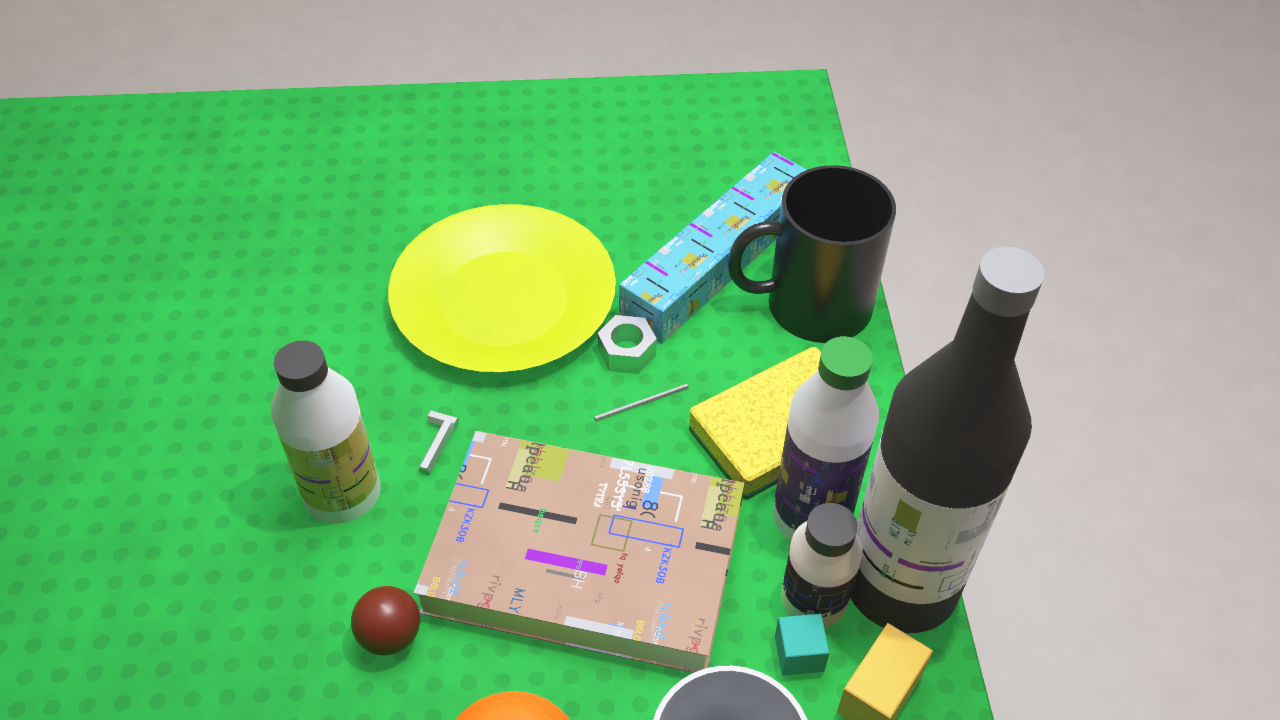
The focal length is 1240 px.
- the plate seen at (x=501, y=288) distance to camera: 974 mm
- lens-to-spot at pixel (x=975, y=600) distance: 1648 mm
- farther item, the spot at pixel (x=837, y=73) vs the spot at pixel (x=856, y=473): the spot at pixel (x=837, y=73)
